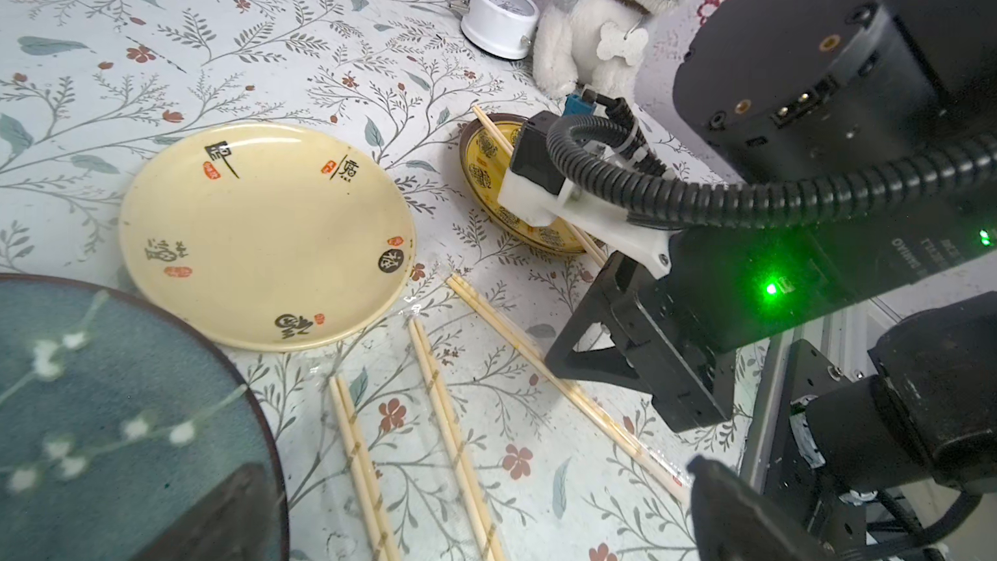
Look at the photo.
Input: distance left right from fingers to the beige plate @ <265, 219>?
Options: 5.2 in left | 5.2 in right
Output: 5.2 in left
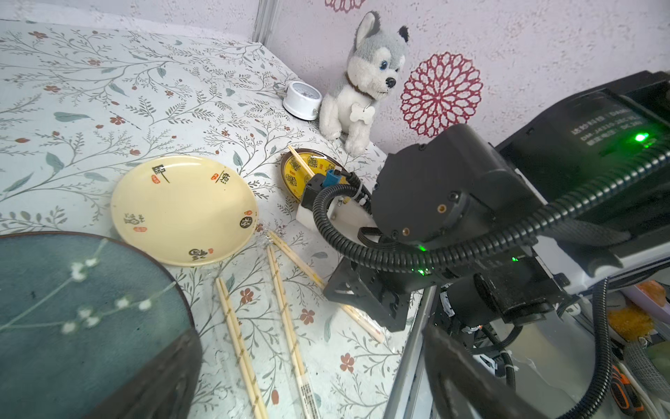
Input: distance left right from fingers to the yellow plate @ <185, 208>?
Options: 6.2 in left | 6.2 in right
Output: 6.2 in left
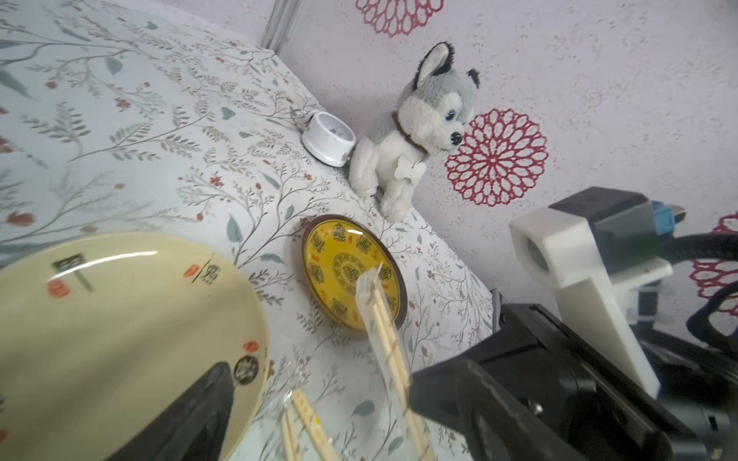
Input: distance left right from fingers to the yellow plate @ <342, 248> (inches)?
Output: 0.5 in left
